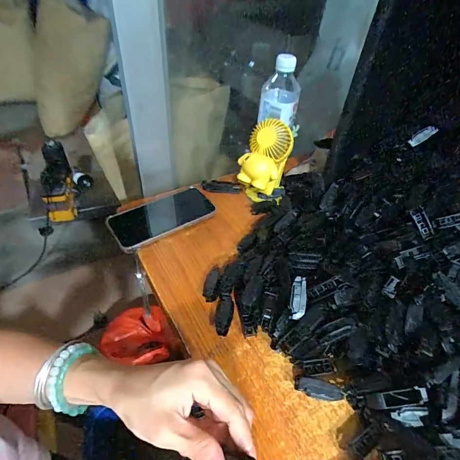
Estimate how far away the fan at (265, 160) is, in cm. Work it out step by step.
Edge pixels: (276, 118), (253, 201)
Physical span ≈ 14.3 cm
Span in the image = √((276 − 253)² + (201 − 118)²) = 86 px
Focal length ≈ 310 px
Distance = focal length × physical span / span in the image = 310 × 14.3 / 86 = 51.5 cm
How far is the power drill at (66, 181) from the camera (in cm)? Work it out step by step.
Edge pixels: (57, 140), (57, 223)
Physical span ≈ 30.8 cm
Span in the image = 223 − 140 = 83 px
Distance = focal length × physical span / span in the image = 310 × 30.8 / 83 = 115.0 cm
